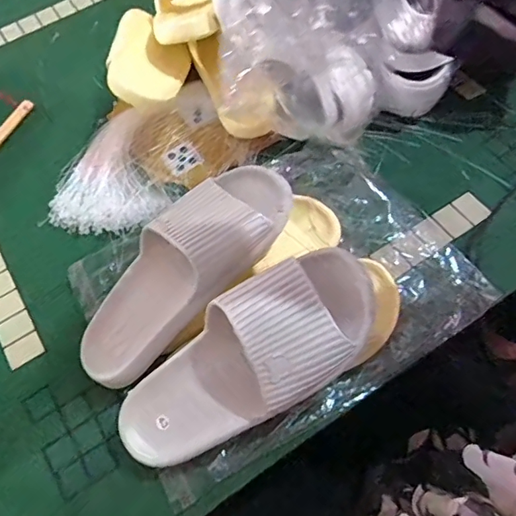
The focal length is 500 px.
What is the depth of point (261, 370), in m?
0.402
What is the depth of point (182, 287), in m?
0.448
